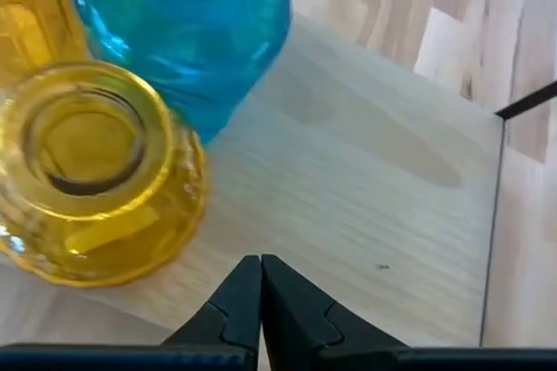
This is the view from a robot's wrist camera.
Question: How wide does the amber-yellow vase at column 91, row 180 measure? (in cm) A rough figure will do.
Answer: 5 centimeters

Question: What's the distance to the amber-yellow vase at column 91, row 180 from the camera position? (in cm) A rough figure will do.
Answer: 8 centimeters

